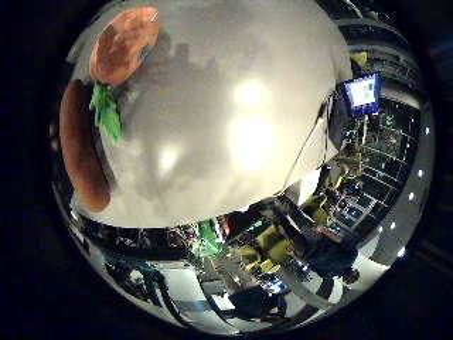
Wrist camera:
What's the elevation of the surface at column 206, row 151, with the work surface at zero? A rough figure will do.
0 cm.
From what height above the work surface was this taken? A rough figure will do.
17 cm.
